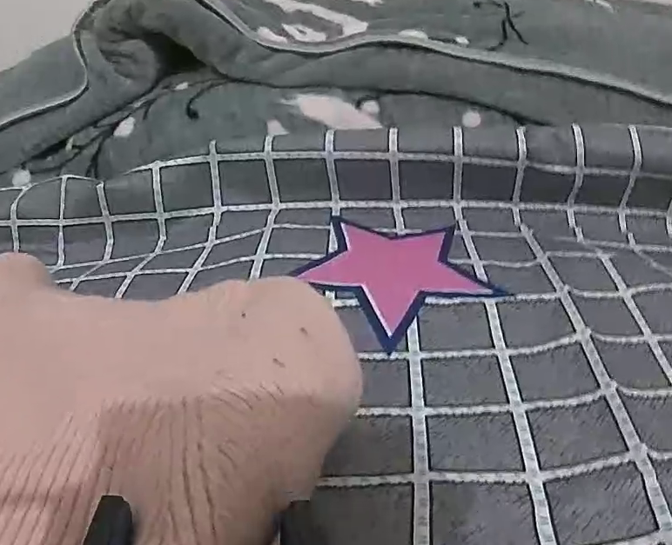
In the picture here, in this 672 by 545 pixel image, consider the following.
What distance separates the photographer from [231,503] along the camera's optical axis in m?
0.105

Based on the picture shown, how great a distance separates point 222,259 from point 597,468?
0.793 feet

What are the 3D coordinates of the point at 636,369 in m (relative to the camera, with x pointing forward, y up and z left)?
(0.217, -0.036, -0.140)

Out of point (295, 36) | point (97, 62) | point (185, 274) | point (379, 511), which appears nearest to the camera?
point (379, 511)

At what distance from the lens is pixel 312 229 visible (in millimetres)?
348

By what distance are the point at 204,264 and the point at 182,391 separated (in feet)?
0.614

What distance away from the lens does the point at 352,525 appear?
0.160 metres

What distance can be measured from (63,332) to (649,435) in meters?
0.245

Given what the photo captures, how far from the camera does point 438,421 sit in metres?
0.204

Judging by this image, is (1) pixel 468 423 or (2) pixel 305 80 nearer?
(1) pixel 468 423

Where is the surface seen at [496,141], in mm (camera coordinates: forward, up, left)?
(342, 89, -109)

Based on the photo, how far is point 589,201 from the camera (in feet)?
1.151

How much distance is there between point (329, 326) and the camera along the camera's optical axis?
0.178 meters

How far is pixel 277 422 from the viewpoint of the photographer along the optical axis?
0.130 metres

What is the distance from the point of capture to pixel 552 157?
0.334 meters

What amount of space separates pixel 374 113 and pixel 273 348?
0.865ft

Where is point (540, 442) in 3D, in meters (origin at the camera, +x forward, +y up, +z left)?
(0.187, -0.060, -0.080)

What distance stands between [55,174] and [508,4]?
1.463 ft

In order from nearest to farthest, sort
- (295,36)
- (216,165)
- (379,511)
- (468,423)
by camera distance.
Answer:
(379,511)
(468,423)
(216,165)
(295,36)

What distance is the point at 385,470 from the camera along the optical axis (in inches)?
7.19

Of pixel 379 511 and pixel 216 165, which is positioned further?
pixel 216 165

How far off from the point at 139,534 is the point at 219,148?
317 mm

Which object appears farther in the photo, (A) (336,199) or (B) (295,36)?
(B) (295,36)
